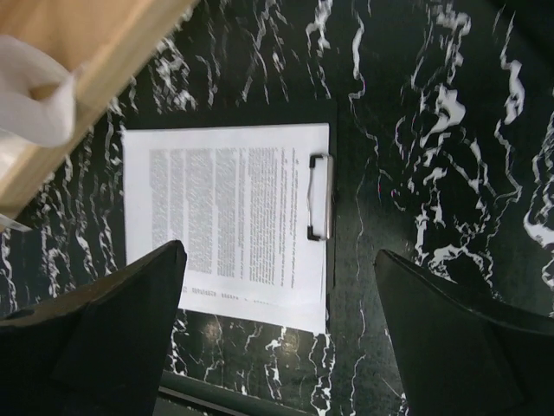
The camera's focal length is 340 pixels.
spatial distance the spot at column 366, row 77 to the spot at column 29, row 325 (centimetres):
35.3
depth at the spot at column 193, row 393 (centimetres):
47.3
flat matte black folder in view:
Yes.
